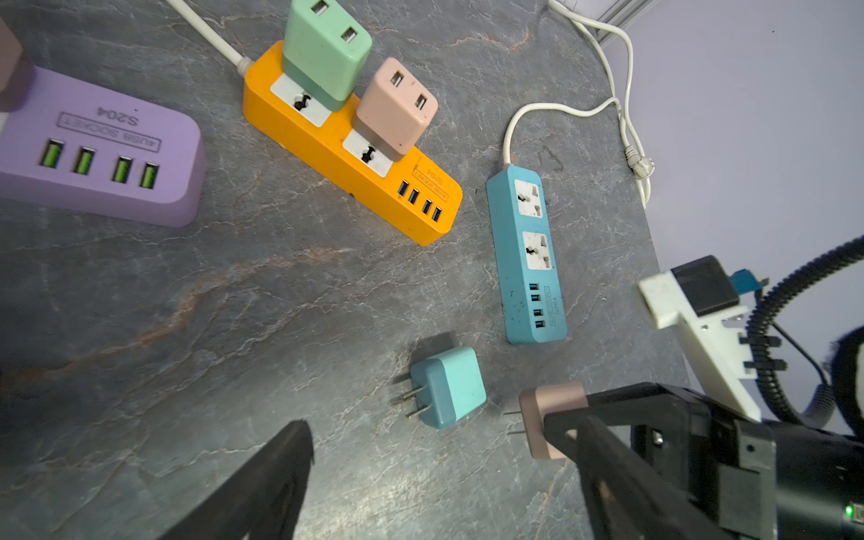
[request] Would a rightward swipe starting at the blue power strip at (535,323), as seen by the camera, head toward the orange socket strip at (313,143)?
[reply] no
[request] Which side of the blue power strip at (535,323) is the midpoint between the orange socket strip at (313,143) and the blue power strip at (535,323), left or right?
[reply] left
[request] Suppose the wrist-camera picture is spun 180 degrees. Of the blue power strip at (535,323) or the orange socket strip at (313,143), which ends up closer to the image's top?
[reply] the blue power strip
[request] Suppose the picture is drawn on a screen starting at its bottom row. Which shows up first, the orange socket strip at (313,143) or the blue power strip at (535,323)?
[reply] the blue power strip
